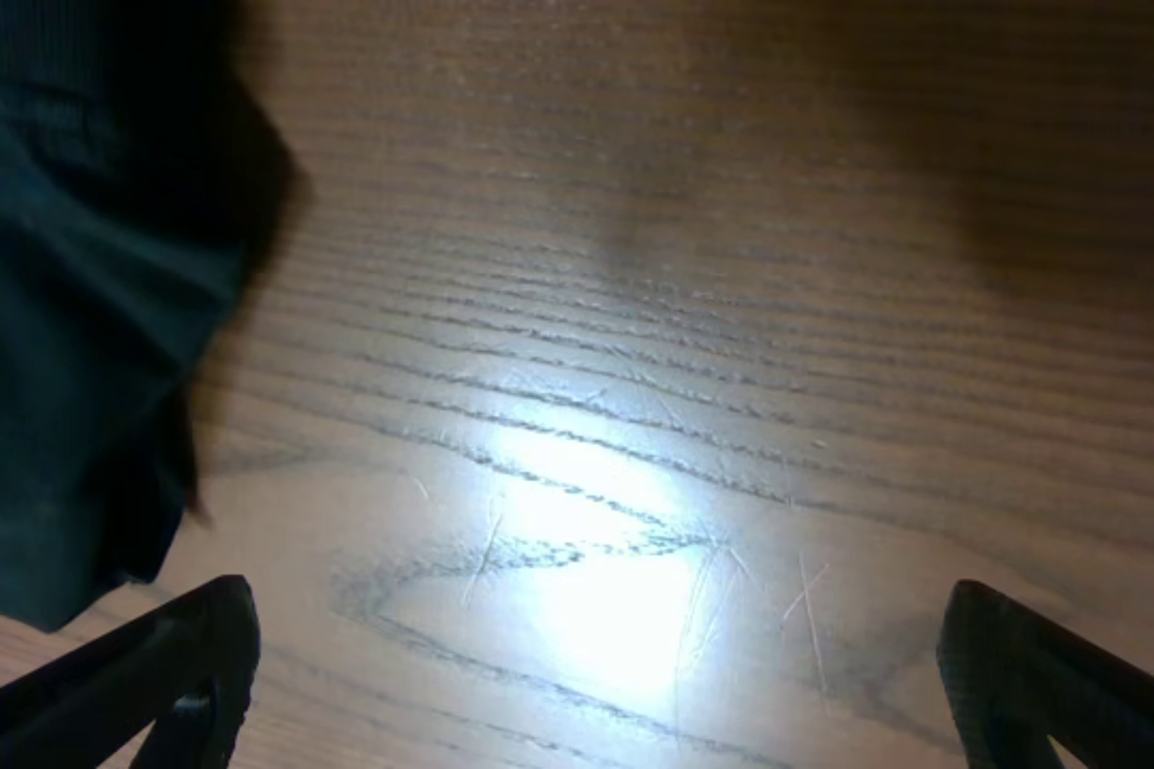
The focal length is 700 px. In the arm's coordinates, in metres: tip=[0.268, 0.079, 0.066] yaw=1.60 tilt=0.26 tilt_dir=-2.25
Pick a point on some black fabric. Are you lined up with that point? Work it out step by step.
Black fabric: pixel (86, 242)
Where the gripper would land: (661, 441)
Gap right in the picture ≈ -0.137 m
Gap up in the picture ≈ 0.047 m
Picture right, in the arm's axes = (cos(yaw), sin(yaw)) = (cos(1.60), sin(1.60)) = (-0.029, 1.000)
Picture up, in the arm's axes = (-sin(yaw), cos(yaw)) = (-1.000, -0.029)
Move = gap right · picture right + gap up · picture up = -0.137 · (-0.029, 1.000) + 0.047 · (-1.000, -0.029) = (-0.043, -0.138) m
New position = tip + move = (0.268, 0.079) + (-0.043, -0.138) = (0.225, -0.059) m
Length of the move = √((-0.043)² + (-0.138)²) = 0.145 m
Lined up (within 0.02 m)? 0.145 ≥ 0.02, so no
